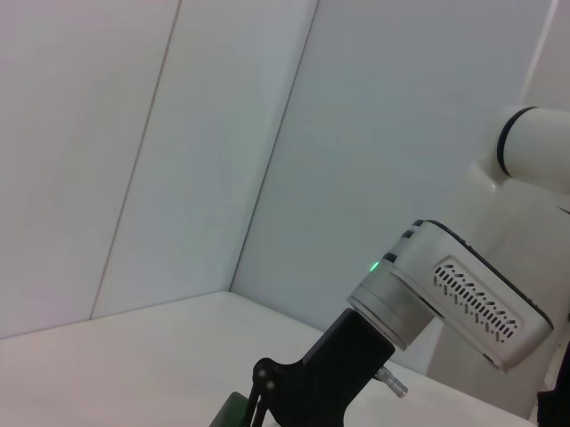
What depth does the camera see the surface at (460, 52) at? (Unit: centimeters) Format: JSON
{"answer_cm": 92.3}
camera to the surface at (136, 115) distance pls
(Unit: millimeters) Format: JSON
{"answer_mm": 654}
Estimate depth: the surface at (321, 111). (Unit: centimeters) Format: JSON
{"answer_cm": 100.5}
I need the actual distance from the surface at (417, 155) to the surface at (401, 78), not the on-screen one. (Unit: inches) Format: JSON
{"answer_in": 5.4}
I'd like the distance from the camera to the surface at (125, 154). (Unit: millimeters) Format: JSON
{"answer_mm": 660}
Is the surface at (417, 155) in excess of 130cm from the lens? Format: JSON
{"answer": false}
